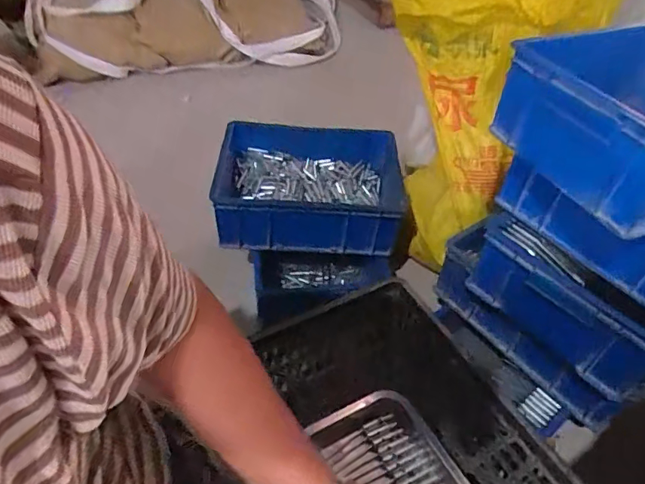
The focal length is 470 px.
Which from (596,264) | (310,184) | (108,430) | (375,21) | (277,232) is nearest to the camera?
(108,430)

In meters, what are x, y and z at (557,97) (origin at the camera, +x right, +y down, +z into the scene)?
(0.272, -0.167, 0.549)

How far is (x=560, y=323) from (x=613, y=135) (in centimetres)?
31.3

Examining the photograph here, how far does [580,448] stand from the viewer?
3.164 ft

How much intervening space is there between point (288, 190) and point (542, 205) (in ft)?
2.075

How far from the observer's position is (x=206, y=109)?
2.014 m

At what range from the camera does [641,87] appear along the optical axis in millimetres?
708

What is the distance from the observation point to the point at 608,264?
672mm

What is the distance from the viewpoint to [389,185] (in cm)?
122.2

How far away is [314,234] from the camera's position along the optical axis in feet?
3.457

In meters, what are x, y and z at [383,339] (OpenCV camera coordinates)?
(0.105, 0.167, 0.810)

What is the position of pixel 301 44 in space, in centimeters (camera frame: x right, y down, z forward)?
(-8.3, -79.4, 189.8)

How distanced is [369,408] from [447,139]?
0.605 meters

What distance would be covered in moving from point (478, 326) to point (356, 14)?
217.7 centimetres

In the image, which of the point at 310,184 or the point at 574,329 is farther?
the point at 310,184

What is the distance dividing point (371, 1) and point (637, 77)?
6.557 ft

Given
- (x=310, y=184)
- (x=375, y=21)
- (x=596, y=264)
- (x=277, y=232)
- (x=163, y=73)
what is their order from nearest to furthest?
(x=596, y=264) < (x=277, y=232) < (x=310, y=184) < (x=163, y=73) < (x=375, y=21)

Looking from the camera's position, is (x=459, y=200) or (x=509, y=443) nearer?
(x=509, y=443)

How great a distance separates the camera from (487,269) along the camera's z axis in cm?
78.8

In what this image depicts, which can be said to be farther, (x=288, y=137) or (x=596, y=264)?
(x=288, y=137)

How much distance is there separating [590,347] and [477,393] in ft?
0.581

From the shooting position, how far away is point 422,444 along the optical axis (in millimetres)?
673

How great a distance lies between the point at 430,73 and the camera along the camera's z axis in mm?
985
